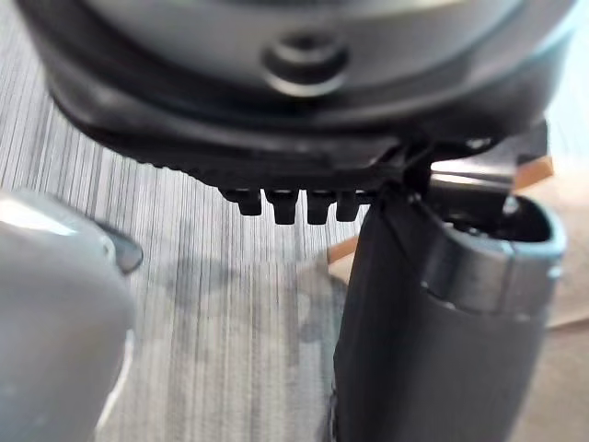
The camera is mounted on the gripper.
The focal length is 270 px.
1. Would you say point <35, 157> lies more than 100cm from where the camera is? Answer yes or no.
no
2. Would you say point <353, 374> lies more than 20cm from where the camera is? Answer yes or no.
no
3. Would you say point <198, 391> lies more than 30cm from where the camera is? Answer yes or no.
yes
4. Would you say point <183, 416> lies more than 70cm from where the camera is? Answer yes or no.
no
5. Would you say point <449, 406> lies more than 8.7cm from where the camera is? Answer yes or no.
no
